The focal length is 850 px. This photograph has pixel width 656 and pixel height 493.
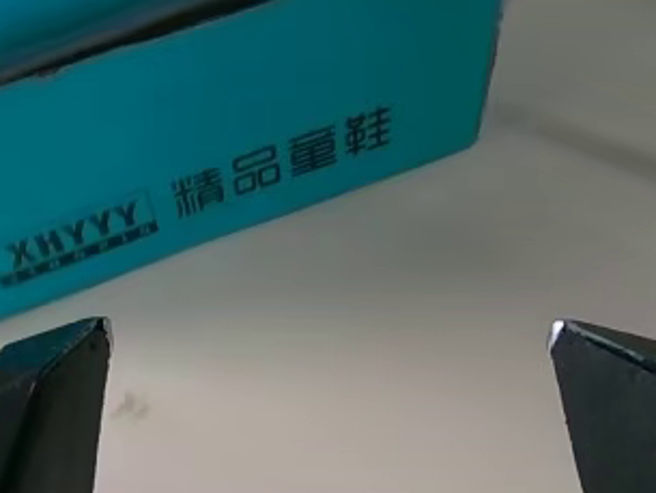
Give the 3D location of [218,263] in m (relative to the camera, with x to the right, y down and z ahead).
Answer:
(-0.039, 0.006, 0.296)

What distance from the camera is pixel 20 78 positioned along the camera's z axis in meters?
0.222

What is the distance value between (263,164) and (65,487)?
0.700 ft

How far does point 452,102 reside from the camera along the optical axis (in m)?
0.304

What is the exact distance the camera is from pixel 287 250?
299 mm

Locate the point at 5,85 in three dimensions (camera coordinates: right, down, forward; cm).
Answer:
(-8.5, -4.3, 22.0)

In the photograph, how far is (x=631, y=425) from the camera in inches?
3.36

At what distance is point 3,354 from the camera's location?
3.31 inches

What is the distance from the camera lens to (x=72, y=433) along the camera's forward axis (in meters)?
0.082

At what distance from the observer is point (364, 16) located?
257mm

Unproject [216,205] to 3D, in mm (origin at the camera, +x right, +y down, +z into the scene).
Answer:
(-38, -14, 289)

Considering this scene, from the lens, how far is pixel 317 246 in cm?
30.0

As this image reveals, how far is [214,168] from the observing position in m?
0.276
